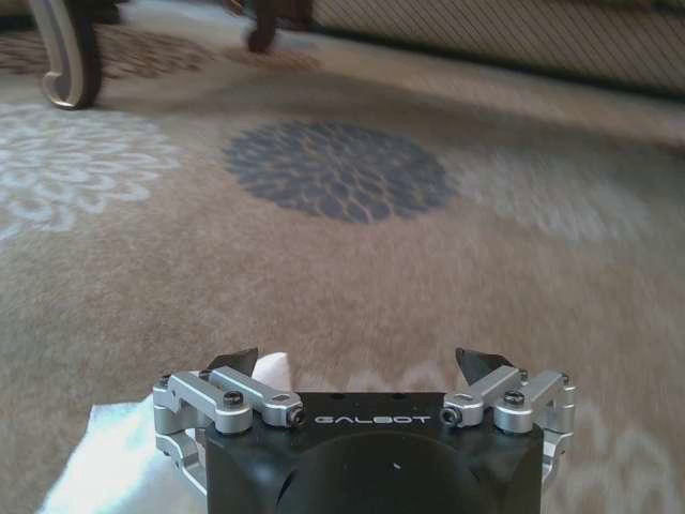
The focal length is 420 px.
distance camera to the curved table leg located at <64, 64> (cm): 70
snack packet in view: no
